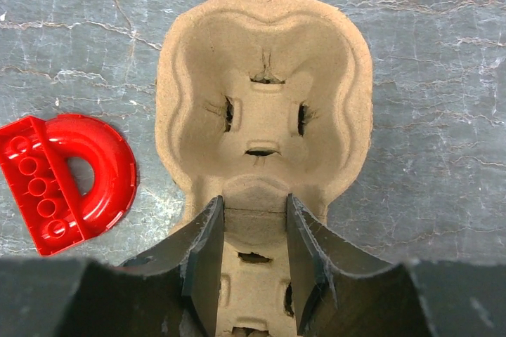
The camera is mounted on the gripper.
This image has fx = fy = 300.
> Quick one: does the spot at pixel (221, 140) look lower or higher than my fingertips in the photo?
higher
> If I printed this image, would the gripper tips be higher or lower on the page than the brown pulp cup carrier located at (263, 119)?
lower
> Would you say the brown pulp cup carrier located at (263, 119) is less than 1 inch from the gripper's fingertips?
no
